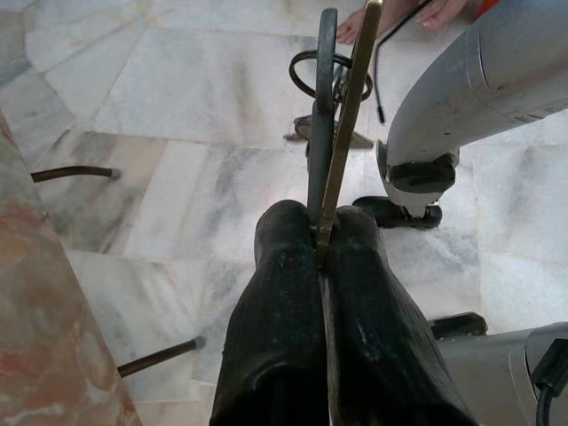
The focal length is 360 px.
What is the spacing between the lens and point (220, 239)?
82.1 centimetres

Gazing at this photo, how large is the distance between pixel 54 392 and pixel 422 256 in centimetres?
66.5

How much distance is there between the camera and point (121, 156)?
89.5cm

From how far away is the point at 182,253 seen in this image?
0.826 metres

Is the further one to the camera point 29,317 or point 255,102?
point 255,102

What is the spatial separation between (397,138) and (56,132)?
0.901 metres

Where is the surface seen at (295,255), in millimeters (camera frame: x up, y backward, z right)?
(-8, -70, 2)

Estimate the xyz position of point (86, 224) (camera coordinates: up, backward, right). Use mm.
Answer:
(-30, -870, -487)

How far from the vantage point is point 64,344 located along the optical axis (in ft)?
1.650

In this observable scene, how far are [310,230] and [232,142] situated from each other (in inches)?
32.12

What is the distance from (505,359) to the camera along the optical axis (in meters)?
0.268

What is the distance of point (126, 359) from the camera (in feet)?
2.601

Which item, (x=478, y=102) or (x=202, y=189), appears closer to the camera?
(x=478, y=102)

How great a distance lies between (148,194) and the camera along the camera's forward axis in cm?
86.6

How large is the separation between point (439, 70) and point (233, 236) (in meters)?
0.594

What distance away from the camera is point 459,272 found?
0.741 meters

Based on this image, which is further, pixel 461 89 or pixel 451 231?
pixel 451 231
